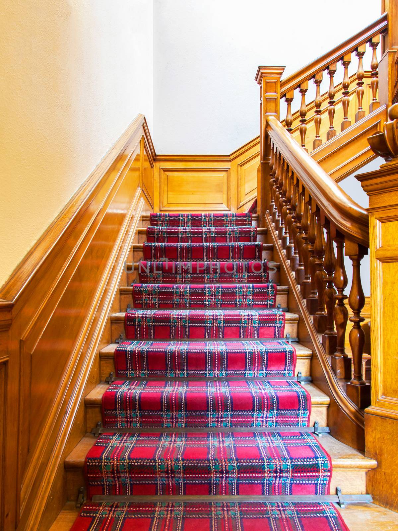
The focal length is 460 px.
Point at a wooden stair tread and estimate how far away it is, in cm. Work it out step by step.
Position in the image: (327, 443)
Endpoints: (70, 453), (374, 460)
Span in the image = sqrt((374 - 70)^2 + (460 - 453)^2) = 304 px
Actual span ≈ 113.4 cm
Distance from the camera = focal length * actual span / span in the image = 460 * 113.4 / 304 = 171.6 cm
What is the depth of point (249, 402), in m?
1.919
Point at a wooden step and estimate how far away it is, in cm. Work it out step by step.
Position in the image: (338, 453)
Endpoints: (64, 464), (376, 464)
Span in the image = 376 - 64 = 312 px
Actual span ≈ 115.3 cm
Distance from the camera = focal length * actual span / span in the image = 460 * 115.3 / 312 = 170.0 cm
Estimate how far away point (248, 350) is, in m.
2.132
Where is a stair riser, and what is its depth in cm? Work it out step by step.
Position in the image: (338, 480)
Endpoints: (68, 482), (363, 480)
Span in the image = sqrt((363 - 68)^2 + (482 - 480)^2) = 295 px
Actual span ≈ 108.9 cm
Distance from the camera = focal length * actual span / span in the image = 460 * 108.9 / 295 = 169.8 cm
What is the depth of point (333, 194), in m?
1.911
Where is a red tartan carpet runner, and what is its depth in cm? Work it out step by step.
Position in the image: (206, 404)
Endpoints: (102, 404), (309, 404)
Span in the image = 309 - 102 = 207 px
Actual span ≈ 87.4 cm
Distance from the camera = focal length * actual span / span in the image = 460 * 87.4 / 207 = 194.2 cm
